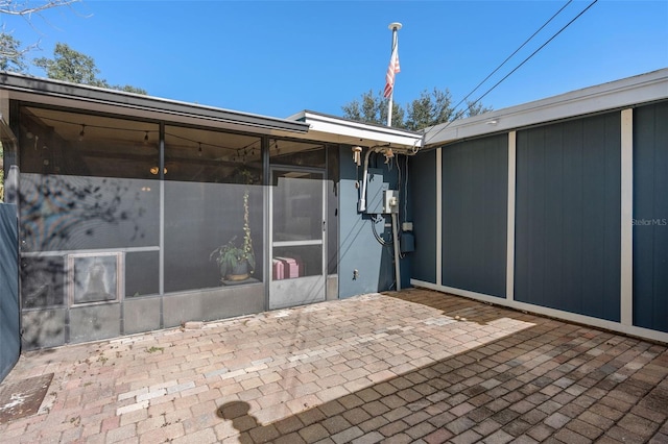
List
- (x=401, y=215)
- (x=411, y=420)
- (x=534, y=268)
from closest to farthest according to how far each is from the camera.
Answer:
(x=411, y=420), (x=534, y=268), (x=401, y=215)

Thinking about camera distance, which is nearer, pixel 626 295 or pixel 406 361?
pixel 406 361

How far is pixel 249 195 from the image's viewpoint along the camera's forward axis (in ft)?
14.2

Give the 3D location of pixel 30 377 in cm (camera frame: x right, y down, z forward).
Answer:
(-248, 127, 262)

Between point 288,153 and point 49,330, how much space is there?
131 inches

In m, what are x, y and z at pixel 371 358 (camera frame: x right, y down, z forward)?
(0.35, 1.28, 3.03)

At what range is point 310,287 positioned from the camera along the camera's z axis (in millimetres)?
4867

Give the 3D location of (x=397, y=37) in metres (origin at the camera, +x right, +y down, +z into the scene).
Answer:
(1.27, -3.71, 6.44)

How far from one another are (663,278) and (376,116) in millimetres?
16613

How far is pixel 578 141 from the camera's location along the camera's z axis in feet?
13.0

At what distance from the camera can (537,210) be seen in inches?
172

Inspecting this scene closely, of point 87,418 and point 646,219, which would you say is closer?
point 87,418

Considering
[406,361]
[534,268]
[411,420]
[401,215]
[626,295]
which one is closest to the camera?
[411,420]

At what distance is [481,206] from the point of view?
16.4 feet

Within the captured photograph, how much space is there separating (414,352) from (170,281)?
2.83 m

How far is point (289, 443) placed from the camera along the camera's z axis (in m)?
1.84

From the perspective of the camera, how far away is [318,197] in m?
4.95

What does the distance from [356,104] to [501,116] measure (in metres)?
15.4

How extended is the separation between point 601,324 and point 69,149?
6149 mm

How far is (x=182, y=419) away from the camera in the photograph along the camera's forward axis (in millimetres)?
2070

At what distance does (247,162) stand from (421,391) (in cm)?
334

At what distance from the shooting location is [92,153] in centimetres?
338

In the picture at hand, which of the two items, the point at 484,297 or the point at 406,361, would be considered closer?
the point at 406,361
